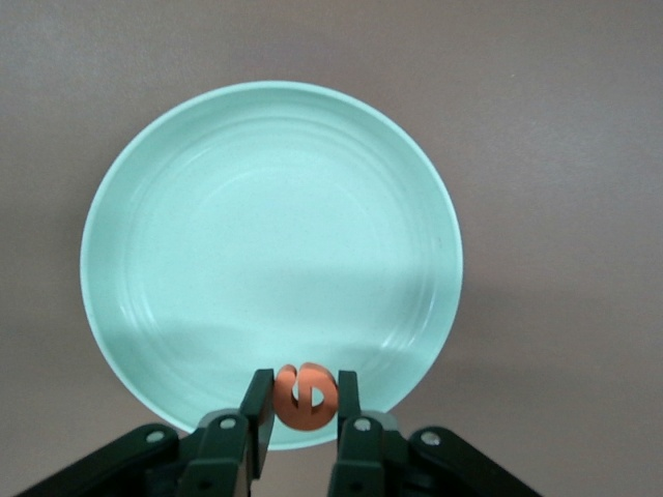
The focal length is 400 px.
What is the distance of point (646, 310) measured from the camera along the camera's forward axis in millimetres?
272

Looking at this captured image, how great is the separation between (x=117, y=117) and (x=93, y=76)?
0.02 meters

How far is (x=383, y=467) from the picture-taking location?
0.313ft

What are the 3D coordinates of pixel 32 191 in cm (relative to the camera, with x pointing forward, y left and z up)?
(21.1, 16.0, 3.1)

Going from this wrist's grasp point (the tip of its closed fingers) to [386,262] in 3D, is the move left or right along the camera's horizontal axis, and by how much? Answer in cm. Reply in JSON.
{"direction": "right", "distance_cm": 4.2}

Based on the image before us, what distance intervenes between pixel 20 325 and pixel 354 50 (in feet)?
0.79

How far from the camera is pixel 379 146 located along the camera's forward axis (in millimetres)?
214

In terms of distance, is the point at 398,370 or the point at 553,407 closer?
the point at 398,370

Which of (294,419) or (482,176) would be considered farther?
(482,176)

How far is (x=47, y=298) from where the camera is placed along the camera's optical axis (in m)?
0.22

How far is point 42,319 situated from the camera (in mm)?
223

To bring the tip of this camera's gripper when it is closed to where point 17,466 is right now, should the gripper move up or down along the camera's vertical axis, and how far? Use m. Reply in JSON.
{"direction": "down", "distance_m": 0.067}

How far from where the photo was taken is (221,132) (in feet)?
0.68

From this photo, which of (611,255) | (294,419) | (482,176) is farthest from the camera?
(611,255)

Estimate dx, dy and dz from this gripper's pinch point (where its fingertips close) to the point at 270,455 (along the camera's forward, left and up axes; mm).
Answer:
(90, 29, -71)

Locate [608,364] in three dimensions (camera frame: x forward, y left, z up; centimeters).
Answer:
(27.5, -19.0, -8.0)

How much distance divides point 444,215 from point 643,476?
0.858 ft

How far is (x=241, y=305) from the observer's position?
0.760 feet

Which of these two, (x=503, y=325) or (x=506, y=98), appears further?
(x=503, y=325)

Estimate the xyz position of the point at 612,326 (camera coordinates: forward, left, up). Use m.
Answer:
(0.270, -0.190, -0.052)

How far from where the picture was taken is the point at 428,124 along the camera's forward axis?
23.2 cm

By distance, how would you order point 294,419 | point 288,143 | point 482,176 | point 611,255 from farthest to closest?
1. point 611,255
2. point 482,176
3. point 288,143
4. point 294,419

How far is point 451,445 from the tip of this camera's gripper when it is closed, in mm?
71

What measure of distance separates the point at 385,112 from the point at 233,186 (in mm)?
96

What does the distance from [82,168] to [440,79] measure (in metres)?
0.20

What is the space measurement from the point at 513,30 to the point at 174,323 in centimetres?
25.7

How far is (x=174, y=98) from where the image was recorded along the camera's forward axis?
0.697ft
